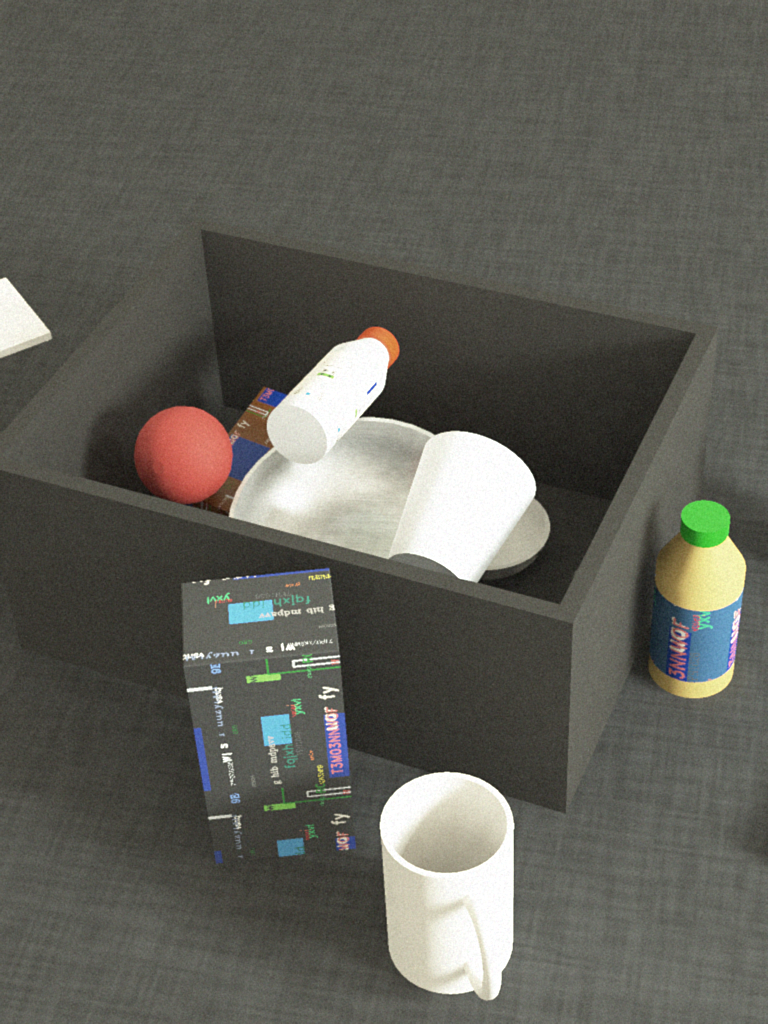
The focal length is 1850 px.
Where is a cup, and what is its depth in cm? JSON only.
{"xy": [461, 505], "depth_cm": 113.1}
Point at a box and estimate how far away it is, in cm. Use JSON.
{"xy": [268, 714], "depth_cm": 105.6}
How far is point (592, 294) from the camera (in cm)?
157.3
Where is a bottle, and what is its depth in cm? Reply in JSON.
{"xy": [696, 605], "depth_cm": 117.0}
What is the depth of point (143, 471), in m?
1.248
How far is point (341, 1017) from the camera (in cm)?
105.7
